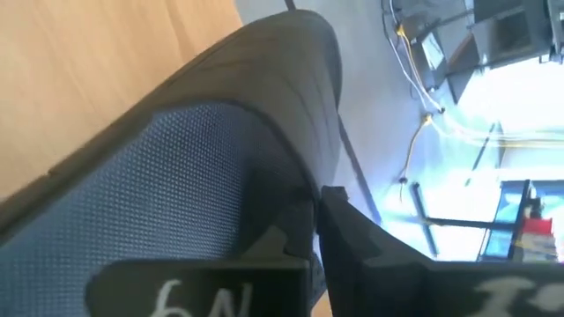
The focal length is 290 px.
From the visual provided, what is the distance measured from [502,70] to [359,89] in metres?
1.951

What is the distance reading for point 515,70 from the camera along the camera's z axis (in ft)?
9.200

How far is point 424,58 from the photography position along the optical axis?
8.471 feet

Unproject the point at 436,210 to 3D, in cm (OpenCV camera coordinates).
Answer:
(145.4, 48.1, 266.3)

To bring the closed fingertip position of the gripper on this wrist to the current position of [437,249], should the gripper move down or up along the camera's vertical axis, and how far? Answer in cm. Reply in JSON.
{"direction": "down", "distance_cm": 80.9}

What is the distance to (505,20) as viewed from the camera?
273.6 cm

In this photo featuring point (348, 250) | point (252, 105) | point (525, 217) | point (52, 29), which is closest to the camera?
point (348, 250)

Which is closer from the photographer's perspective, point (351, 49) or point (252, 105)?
point (252, 105)

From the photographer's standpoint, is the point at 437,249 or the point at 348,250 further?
the point at 437,249

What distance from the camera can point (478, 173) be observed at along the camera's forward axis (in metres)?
3.427

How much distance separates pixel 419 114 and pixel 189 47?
9.105 ft

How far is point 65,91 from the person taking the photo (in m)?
0.140

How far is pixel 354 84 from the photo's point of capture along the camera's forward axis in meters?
2.025

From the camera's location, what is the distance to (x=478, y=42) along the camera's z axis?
3.099 meters

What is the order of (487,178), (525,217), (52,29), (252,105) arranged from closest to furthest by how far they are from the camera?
(252,105), (52,29), (525,217), (487,178)

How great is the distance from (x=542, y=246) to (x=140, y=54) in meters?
2.018

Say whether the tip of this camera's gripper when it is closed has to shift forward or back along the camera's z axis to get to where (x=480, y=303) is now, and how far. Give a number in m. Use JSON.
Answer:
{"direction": "back", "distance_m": 0.073}

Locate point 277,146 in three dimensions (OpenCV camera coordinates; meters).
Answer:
(-0.001, -0.005, 0.118)

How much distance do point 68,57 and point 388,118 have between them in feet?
7.699

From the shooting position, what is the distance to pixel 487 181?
3555mm

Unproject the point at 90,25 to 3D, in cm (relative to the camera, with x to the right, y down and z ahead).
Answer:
(-9.9, -6.9, 14.9)

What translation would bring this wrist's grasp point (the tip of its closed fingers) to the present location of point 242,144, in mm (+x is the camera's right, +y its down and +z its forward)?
(-27, -24, 12)

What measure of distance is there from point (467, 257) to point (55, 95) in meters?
3.675

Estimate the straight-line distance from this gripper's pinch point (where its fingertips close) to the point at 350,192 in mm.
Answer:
1845

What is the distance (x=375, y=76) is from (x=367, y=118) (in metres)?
0.384

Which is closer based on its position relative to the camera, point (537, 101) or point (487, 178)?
point (537, 101)

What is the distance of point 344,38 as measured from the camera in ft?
6.572
